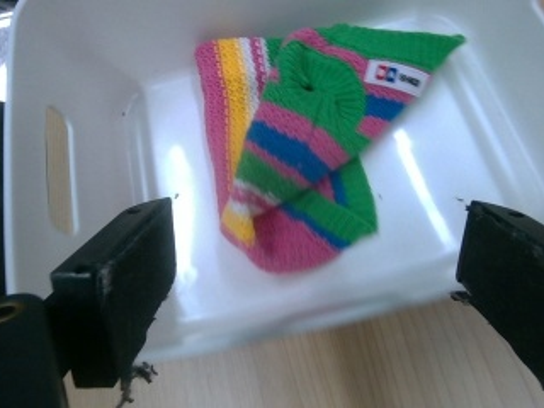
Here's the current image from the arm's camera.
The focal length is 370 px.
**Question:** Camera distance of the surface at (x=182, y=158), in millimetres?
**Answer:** The depth is 255 mm.

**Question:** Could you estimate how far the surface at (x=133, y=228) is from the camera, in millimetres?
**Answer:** Roughly 78 mm.

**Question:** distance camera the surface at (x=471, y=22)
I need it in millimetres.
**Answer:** Depth: 249 mm.

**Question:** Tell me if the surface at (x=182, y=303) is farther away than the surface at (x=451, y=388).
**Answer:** Yes.

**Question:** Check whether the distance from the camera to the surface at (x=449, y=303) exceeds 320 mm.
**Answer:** No.

